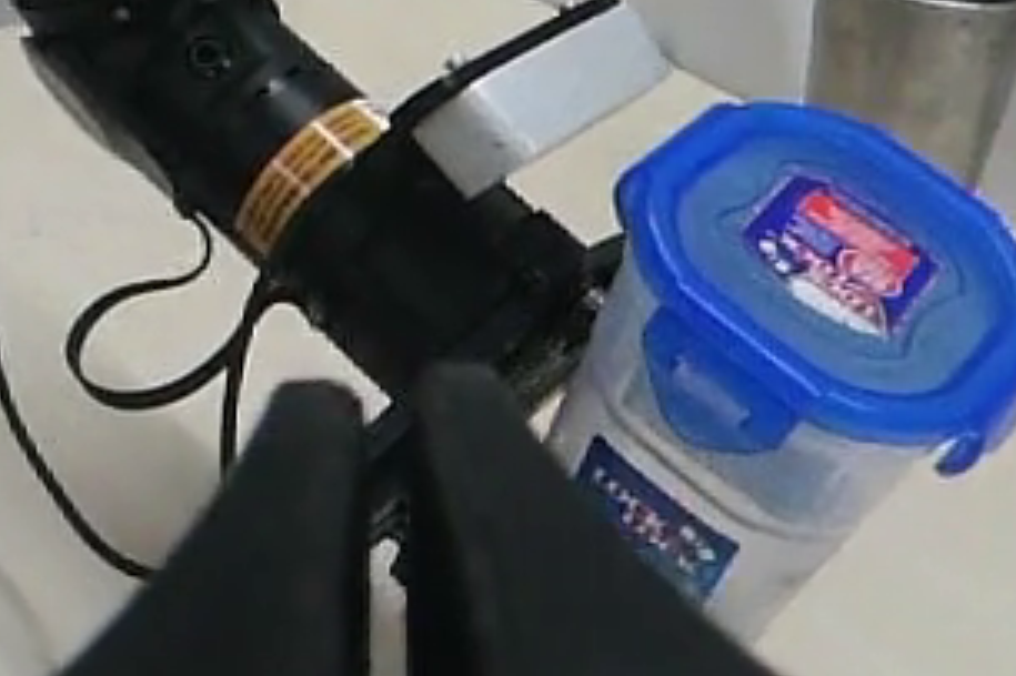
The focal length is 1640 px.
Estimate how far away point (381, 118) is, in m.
0.441
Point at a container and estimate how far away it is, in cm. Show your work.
Position in the image: (827, 311)
Opposite edges: (636, 165), (898, 480)
Size in the image = sqrt((898 - 636)^2 + (480 - 165)^2) = 410 px
Real size ≈ 8.0 cm
Depth = focal length * real size / size in the image = 1640 * 8.0 / 410 = 32.0 cm
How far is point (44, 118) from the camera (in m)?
0.813
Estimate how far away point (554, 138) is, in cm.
38.7
